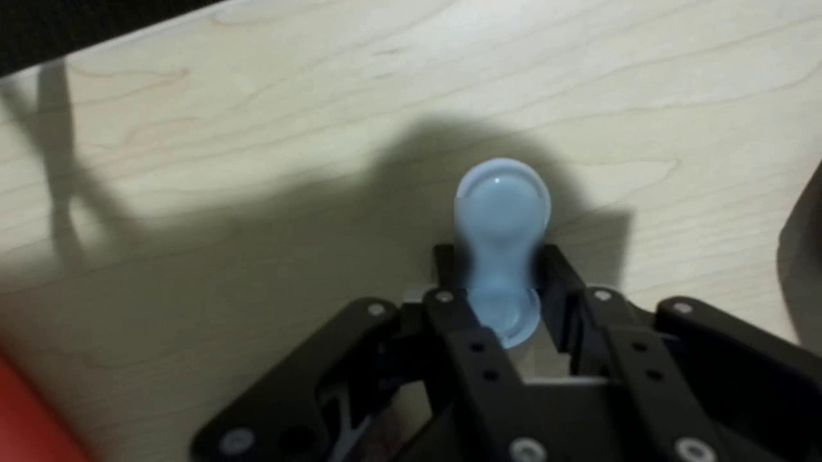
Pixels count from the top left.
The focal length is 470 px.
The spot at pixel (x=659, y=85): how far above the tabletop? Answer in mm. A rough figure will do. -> 0 millimetres.
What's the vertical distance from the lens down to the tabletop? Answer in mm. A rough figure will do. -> 159 millimetres.
